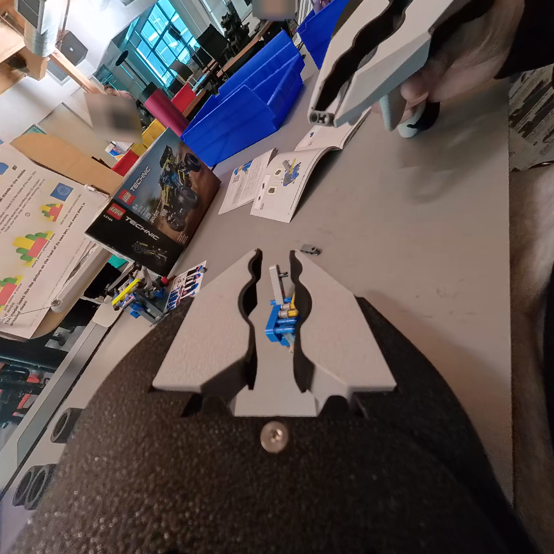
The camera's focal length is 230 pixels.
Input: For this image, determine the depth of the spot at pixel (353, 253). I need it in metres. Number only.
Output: 0.215
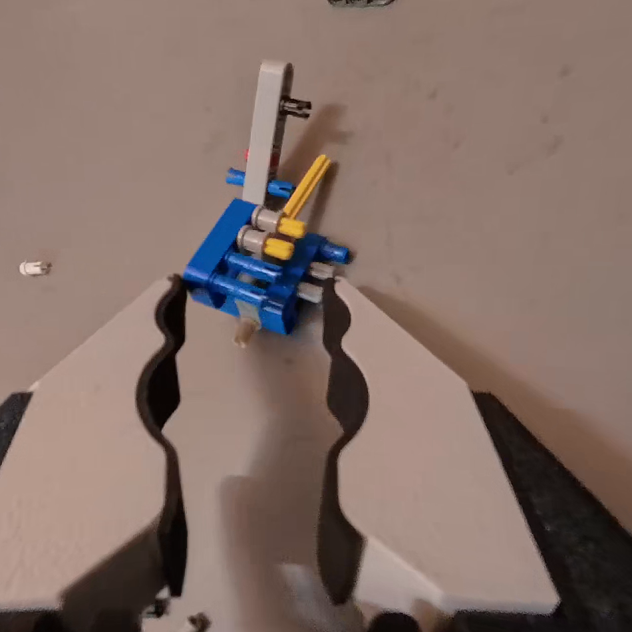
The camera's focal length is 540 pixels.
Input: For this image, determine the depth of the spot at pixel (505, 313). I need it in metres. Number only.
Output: 0.148
